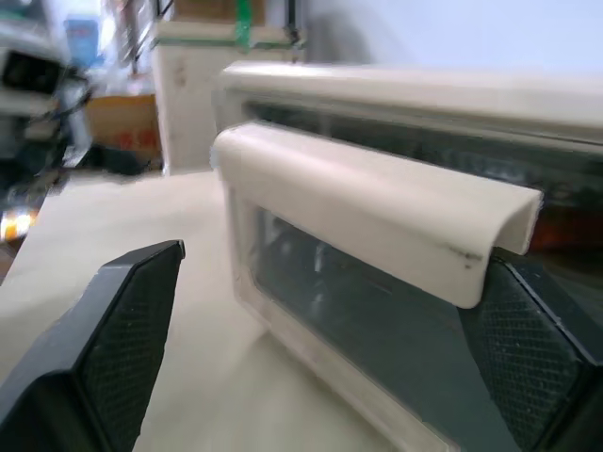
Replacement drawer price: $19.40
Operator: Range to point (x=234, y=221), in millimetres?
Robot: Roughly 247 millimetres.
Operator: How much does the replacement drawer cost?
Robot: The replacement drawer costs $19.40.
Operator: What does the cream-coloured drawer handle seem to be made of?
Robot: It seems to be made of smooth plastic.
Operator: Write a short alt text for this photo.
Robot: A wrist camera view shows black gripper fingers beside a drawer with a cream-coloured handle and a dark see-through front.
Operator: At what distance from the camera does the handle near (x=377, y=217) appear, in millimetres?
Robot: Roughly 101 millimetres.
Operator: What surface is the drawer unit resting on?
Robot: A pale, off-white tabletop
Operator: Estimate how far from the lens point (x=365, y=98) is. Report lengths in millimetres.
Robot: Roughly 146 millimetres.
